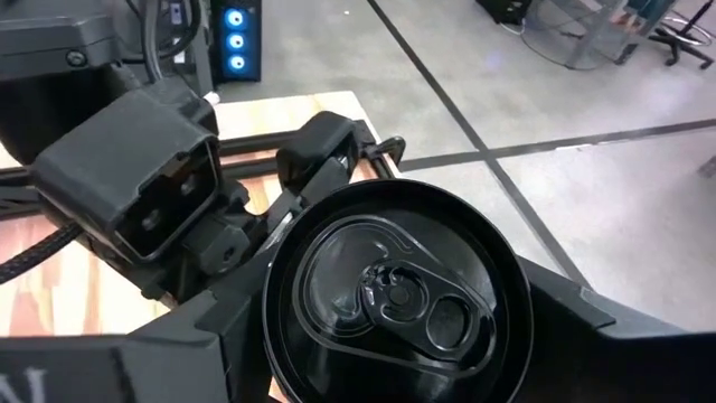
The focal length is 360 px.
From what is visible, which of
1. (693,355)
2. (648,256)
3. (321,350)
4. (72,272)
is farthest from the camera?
(648,256)

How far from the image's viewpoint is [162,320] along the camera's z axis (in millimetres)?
63

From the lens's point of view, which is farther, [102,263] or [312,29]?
[312,29]

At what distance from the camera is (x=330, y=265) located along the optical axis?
0.272ft

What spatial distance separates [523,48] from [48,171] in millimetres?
3313

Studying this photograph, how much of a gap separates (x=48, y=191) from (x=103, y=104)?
0.227 ft

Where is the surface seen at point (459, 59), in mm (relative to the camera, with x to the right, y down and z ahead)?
(741, -992, 2595)

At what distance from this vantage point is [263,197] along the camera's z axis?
556 millimetres

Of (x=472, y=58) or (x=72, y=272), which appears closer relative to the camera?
(x=72, y=272)

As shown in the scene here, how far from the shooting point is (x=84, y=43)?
0.485 ft

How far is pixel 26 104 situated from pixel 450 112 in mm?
2212

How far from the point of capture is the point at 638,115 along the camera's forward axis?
249.7 centimetres

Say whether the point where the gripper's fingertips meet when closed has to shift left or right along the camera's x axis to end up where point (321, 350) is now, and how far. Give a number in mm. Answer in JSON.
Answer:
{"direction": "left", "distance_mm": 18}

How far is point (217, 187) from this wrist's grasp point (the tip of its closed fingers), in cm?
8.7

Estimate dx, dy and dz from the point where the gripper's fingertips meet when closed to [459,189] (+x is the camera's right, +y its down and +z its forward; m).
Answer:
(0.500, -0.061, 1.684)

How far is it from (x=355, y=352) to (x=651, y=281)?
207.0 cm

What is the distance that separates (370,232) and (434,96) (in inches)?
91.50

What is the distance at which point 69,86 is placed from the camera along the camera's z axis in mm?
151

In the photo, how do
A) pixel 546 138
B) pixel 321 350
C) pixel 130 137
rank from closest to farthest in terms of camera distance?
pixel 321 350 → pixel 130 137 → pixel 546 138

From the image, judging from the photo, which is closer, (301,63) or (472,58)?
(301,63)

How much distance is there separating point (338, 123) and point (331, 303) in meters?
0.128

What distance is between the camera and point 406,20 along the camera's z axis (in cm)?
284.4

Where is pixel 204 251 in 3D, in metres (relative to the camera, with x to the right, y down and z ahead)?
(-0.062, 0.022, 0.149)

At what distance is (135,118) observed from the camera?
0.406 ft

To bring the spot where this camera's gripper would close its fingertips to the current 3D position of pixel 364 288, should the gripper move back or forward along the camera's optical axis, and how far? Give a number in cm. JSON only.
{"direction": "back", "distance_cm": 3.1}

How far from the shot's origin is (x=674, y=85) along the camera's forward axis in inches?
112.76

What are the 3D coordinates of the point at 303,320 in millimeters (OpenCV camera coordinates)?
(-11, 25, 75)
